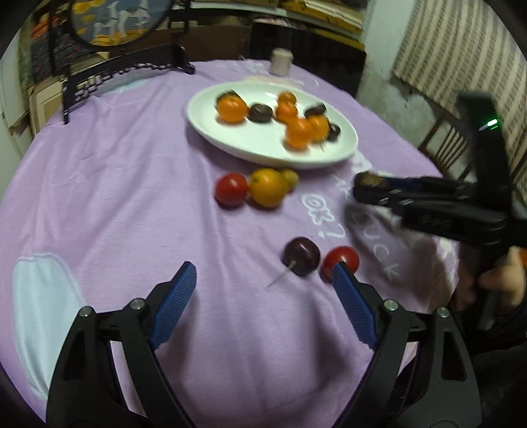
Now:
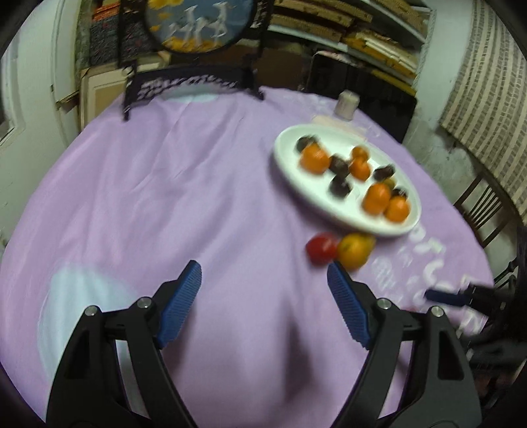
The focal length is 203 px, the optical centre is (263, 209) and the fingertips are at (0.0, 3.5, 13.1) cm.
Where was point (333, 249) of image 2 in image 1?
[245, 187]
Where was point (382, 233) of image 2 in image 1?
[308, 164]
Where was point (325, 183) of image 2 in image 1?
[245, 129]
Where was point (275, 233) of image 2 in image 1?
[188, 184]
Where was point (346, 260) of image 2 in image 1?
[260, 194]
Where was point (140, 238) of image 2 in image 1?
[72, 216]
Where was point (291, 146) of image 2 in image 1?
[209, 103]
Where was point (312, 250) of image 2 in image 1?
[221, 191]
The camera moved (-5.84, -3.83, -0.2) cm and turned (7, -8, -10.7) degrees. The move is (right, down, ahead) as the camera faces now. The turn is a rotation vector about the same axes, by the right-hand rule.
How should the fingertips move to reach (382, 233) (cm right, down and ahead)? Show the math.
Match in image 1: (308, 164)
Lens distortion: too large to triangulate
Depth: about 19.9 cm
Right of the camera: about 13.4 cm
Down from the camera: about 2.7 cm
From the fingertips = (right, down, depth) - fingertips = (13.4, 2.7, 19.9) - (0.0, 3.5, 13.1) = (13.4, -0.8, 6.8) cm
Is that point where the fingertips would close? no
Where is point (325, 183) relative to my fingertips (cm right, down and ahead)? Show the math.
Match in image 1: (245, 129)
Lens distortion: too large to triangulate
Depth: about 28.4 cm
Right of the camera: about 9.1 cm
Down from the camera: about -3.8 cm
From the fingertips = (right, down, depth) - fingertips = (9.1, -3.8, 28.4) - (0.0, 3.5, 13.1) = (9.1, -7.3, 15.3) cm
Is that point where the fingertips would close? no
